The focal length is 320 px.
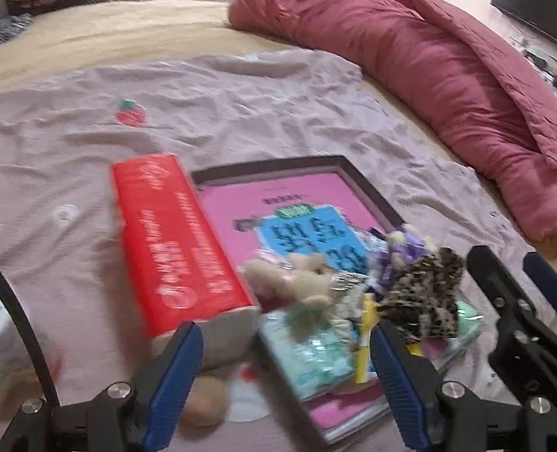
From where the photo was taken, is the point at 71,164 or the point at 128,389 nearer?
the point at 128,389

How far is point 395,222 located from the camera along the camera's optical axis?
38.8 centimetres

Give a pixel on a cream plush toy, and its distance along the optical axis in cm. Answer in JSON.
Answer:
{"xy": [293, 278], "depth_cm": 24.2}

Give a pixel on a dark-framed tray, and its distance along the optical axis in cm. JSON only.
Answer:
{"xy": [345, 169], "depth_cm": 45.0}

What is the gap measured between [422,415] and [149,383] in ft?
0.24

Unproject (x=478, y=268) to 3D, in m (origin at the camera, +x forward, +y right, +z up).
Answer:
(0.151, 0.110, -0.022)

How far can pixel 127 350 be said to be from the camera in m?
0.23

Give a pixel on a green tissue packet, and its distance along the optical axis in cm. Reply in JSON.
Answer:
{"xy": [314, 352], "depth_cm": 22.9}

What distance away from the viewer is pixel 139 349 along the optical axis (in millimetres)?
238

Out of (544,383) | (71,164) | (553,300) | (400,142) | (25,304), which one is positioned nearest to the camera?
(544,383)

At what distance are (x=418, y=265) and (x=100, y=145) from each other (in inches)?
16.83

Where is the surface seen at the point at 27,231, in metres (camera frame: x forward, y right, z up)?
(0.276, -0.277, -0.002)

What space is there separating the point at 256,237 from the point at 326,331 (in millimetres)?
138

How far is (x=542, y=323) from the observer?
0.11 m

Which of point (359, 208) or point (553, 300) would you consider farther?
point (359, 208)

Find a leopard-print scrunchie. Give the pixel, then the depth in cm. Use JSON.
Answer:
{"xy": [429, 294], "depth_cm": 24.6}

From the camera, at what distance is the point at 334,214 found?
39.8 centimetres

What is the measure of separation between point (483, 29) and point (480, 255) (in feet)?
2.53

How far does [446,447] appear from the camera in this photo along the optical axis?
0.169 feet

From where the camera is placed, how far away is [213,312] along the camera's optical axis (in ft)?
0.61

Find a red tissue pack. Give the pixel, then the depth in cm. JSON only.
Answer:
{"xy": [178, 242], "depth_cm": 21.7}

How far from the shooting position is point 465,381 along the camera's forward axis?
0.28m
